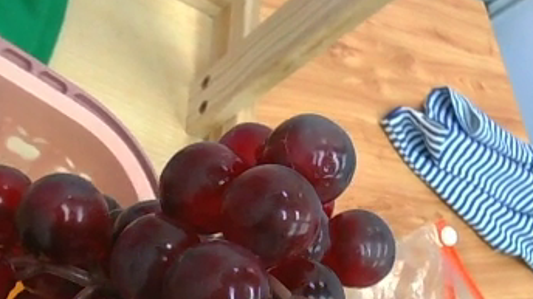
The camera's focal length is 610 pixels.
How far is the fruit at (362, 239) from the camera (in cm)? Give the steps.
Actual size ≈ 1.6 cm
Opposite edges: (355, 285), (367, 212)
Apparent size = √((367 − 355)² + (285 − 212)²) = 74 px
Distance = focal length × actual size ÷ apparent size = 610 × 1.6 ÷ 74 = 13.2 cm
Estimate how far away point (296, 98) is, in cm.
57.7
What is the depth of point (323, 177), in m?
0.114
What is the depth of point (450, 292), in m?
0.501
